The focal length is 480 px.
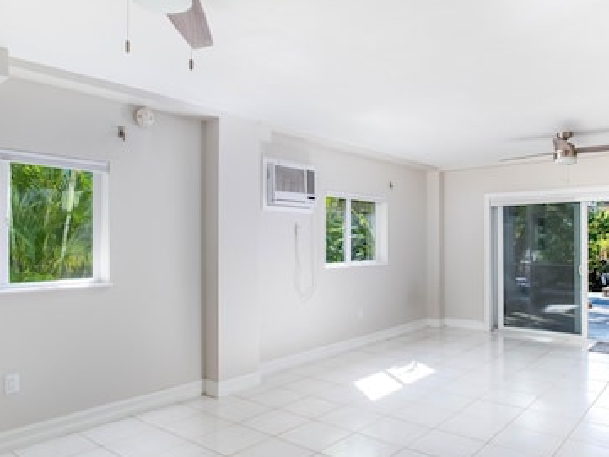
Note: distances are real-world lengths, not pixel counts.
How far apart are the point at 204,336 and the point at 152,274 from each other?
2.54 feet

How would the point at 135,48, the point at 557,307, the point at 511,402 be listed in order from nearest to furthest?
the point at 135,48
the point at 511,402
the point at 557,307

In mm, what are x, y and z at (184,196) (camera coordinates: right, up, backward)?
(-1029, 274, -4327)

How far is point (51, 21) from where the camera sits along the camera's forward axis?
2.63 metres

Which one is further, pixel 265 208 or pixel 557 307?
pixel 557 307

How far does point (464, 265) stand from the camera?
703 centimetres

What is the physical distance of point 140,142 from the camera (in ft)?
13.3

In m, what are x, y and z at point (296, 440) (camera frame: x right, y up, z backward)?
(-0.05, -1.46, -3.25)

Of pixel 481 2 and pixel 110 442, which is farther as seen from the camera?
pixel 110 442

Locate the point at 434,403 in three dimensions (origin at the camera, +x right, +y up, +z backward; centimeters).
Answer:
(110, -147, -387)

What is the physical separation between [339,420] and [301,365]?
1.67 m

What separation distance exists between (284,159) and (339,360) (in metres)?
2.34

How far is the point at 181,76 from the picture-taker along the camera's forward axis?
3414 millimetres

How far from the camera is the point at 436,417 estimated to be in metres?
3.57

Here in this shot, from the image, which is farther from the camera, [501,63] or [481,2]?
[501,63]

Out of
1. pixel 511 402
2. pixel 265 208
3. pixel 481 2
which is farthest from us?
pixel 265 208

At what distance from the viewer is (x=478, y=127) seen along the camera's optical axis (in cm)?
459

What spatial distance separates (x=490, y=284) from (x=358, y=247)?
7.10ft

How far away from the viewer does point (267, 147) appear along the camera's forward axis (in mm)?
5019

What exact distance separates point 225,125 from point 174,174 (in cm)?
62

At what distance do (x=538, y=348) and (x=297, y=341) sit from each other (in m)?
3.09

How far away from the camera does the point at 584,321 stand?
604 centimetres

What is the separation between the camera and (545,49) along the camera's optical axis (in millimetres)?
2713
